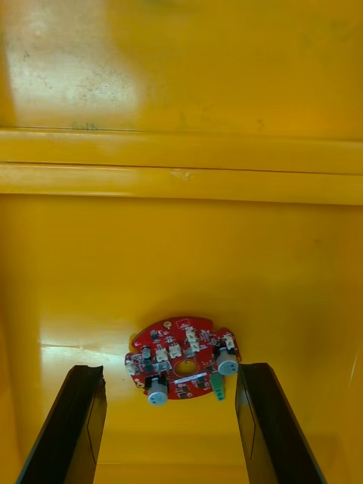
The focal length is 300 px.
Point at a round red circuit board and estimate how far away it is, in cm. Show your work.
Position in the image: (183, 358)
Opposite edges: (125, 365), (240, 355)
Span in the image = √((240 − 125)² + (365 − 355)²) = 115 px
Real span ≈ 9.4 cm
Distance from the camera = focal length × real span ÷ span in the image = 300 × 9.4 ÷ 115 = 24.5 cm
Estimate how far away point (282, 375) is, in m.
0.26
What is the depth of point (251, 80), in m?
0.19
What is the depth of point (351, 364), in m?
0.25
